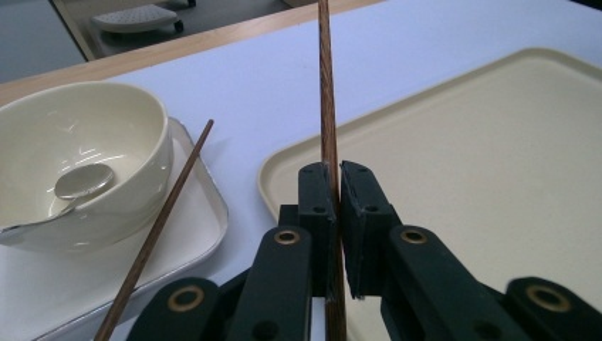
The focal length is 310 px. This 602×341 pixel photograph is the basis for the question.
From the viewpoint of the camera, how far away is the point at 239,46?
38.2 centimetres

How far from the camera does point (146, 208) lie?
18.7 centimetres

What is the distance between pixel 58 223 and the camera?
146 millimetres

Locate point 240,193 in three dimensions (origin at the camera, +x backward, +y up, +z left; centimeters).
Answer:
(-23.4, -1.8, 4.5)

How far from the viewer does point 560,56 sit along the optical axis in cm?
34.1

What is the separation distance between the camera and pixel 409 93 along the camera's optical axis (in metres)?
0.316

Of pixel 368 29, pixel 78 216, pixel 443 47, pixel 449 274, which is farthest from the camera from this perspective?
pixel 368 29

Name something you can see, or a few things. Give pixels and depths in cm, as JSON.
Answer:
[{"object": "small tray", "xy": [202, 235], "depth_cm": 21.0}, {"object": "spoon", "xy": [81, 181], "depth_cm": 21.8}]

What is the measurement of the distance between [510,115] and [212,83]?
0.299 meters

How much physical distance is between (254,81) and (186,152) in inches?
4.74

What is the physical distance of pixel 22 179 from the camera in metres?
0.204

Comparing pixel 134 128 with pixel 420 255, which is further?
pixel 134 128

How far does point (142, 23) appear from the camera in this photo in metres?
1.543

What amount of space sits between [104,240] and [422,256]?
0.184 m

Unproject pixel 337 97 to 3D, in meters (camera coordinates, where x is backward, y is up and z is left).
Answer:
(-0.312, 0.073, -0.037)

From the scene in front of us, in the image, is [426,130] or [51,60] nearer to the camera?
[426,130]

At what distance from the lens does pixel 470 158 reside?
0.828ft

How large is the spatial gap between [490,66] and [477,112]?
79 millimetres
